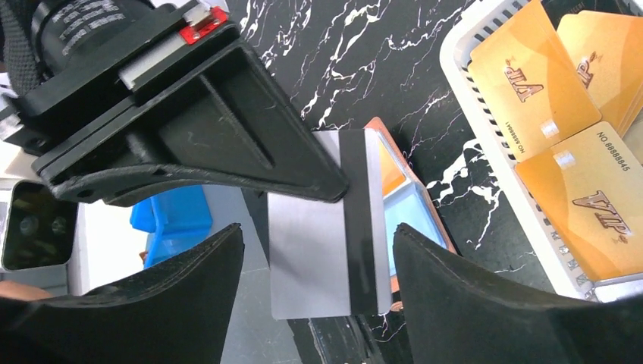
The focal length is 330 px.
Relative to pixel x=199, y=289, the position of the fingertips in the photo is higher.
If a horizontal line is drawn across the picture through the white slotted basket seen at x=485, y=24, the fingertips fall below it.
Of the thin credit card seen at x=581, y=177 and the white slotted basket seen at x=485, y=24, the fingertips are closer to the thin credit card.
